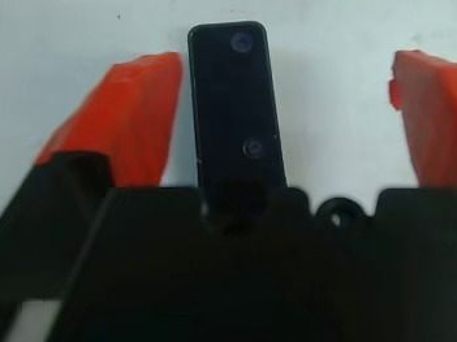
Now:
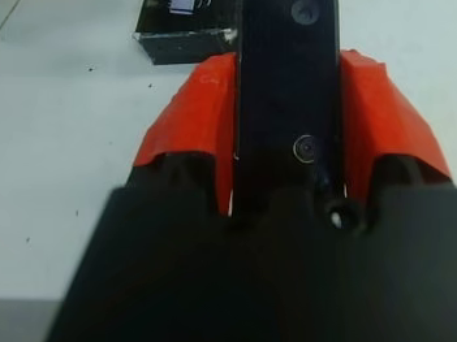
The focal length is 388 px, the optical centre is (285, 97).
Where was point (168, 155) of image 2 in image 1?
on the gripper
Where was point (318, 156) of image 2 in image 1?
moved
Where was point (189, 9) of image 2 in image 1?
out of view
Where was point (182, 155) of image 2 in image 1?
on the gripper
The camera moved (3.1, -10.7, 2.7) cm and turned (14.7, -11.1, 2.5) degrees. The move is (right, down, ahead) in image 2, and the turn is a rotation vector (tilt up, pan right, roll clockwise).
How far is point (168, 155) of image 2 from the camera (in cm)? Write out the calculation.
In image 1: it moves with the camera, so can't triangulate
Estimated depth: about 7.5 cm
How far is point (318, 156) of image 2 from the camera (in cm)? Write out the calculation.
In image 1: it moved, so can't triangulate
Estimated depth: about 10.4 cm
